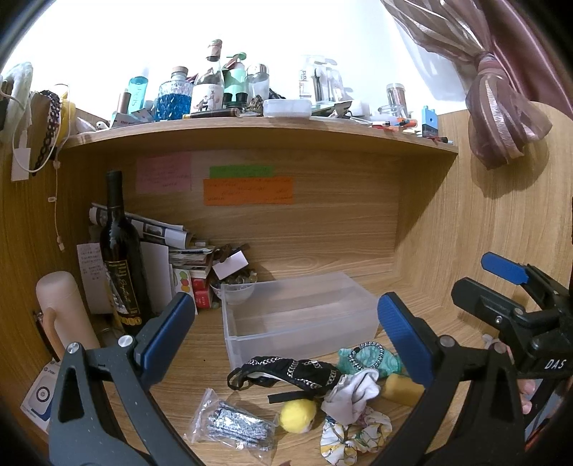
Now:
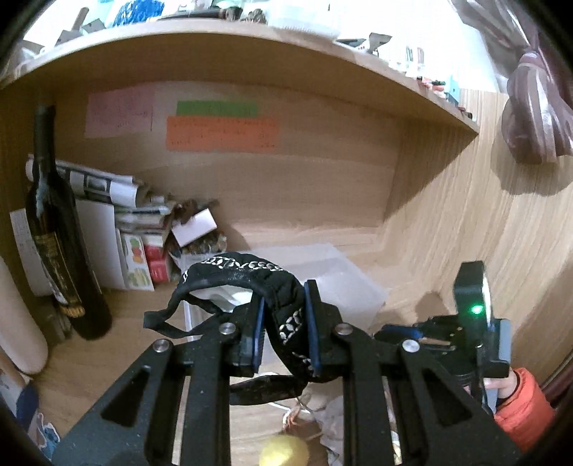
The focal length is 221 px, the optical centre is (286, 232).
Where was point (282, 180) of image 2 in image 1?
[300, 224]
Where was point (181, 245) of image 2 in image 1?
[220, 278]
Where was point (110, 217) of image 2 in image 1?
[165, 254]
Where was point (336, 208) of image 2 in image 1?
[350, 244]
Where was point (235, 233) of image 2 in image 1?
[264, 271]
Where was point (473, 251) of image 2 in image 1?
[470, 261]
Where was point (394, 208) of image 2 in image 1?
[402, 237]
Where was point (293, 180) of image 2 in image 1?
[309, 224]
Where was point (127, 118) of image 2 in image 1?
[171, 180]
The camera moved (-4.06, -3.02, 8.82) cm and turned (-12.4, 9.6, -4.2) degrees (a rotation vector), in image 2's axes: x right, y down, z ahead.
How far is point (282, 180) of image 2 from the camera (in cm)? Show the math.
Match in image 1: (300, 224)
Lens distortion: small
Without the rotation = (300, 224) rotated by (12.4, -9.6, 4.2) degrees = (265, 174)
Shift in x = 265 - 282 = -17 px
Pixels from centre = 265 - 286 = -21 px
Depth = (focal length · move right - pixels from centre · move ahead) / shift = (221 · (-4.06) - (-21) · 8.82) / (-17) = (-897.26 - (-185.22)) / (-17) = -712.04 / (-17) = 41.9 cm
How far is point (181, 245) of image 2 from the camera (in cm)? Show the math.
Match in image 1: (220, 278)
Lens distortion: too large to triangulate
Depth by eye ≈ 32.4 cm
